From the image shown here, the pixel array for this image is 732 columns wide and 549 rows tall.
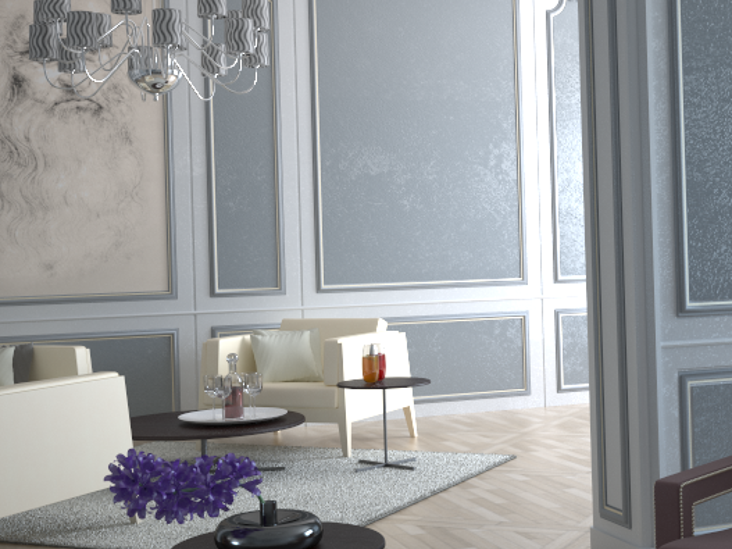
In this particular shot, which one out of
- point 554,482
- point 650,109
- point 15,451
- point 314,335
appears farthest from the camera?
point 314,335

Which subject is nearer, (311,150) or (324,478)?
(324,478)

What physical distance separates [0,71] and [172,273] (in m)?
1.34

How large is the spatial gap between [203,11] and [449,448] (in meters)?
2.38

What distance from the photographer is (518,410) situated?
7.24 meters

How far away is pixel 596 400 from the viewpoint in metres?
3.71

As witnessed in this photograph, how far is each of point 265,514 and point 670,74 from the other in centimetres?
186

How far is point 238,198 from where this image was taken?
684 cm

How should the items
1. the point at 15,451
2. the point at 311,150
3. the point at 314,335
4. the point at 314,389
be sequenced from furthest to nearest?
1. the point at 311,150
2. the point at 314,335
3. the point at 314,389
4. the point at 15,451

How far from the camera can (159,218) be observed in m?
6.71

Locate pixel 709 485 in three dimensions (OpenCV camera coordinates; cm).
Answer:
(72, 45, 255)

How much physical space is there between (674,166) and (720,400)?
71 centimetres

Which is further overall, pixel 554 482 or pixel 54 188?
pixel 54 188

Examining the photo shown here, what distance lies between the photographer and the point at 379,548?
235 cm

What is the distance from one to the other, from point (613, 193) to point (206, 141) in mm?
3626

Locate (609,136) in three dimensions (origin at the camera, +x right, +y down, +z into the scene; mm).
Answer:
(722, -409, 3605)

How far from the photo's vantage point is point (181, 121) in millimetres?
6745

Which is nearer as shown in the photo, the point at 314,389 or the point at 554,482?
the point at 554,482

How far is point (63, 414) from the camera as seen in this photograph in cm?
424

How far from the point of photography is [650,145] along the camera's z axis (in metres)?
3.47

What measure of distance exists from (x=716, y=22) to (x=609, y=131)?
449 millimetres

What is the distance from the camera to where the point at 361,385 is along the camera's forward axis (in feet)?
17.5

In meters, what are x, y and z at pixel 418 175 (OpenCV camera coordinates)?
(0.31, -0.57, 7.13)
